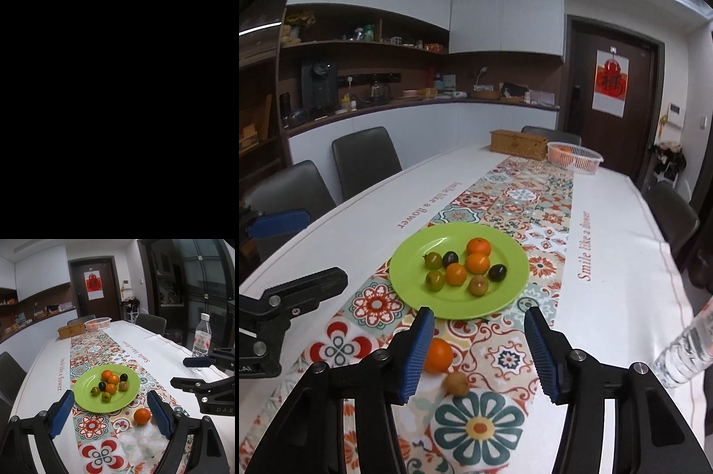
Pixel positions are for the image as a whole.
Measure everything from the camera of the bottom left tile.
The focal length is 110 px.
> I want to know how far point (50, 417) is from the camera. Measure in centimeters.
6.6
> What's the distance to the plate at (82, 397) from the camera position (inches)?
12.2
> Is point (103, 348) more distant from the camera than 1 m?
no
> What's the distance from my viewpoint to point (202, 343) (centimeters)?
29.9
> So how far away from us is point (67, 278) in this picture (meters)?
1.386
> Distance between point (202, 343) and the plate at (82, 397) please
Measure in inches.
17.2
